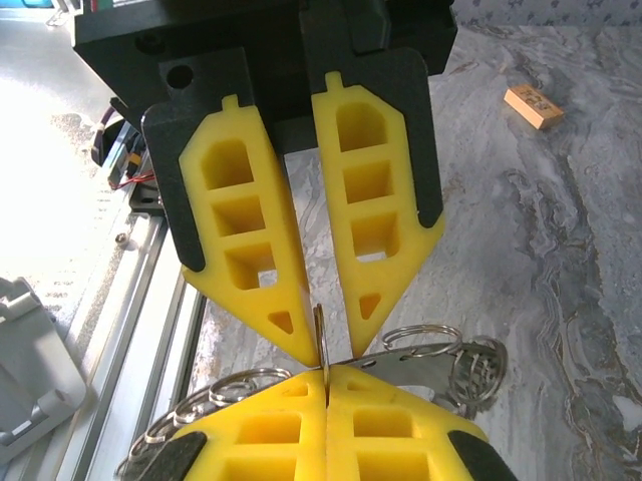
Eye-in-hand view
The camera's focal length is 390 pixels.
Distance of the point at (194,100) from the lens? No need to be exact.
Approximately 0.09 meters

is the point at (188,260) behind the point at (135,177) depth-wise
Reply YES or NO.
NO

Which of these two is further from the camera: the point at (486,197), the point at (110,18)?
The point at (486,197)

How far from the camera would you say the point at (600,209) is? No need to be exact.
Approximately 0.35 meters

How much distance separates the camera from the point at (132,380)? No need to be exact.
Approximately 0.27 meters

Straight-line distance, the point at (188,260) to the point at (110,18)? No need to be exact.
Approximately 0.06 meters

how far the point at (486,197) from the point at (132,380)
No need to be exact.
Approximately 0.33 meters

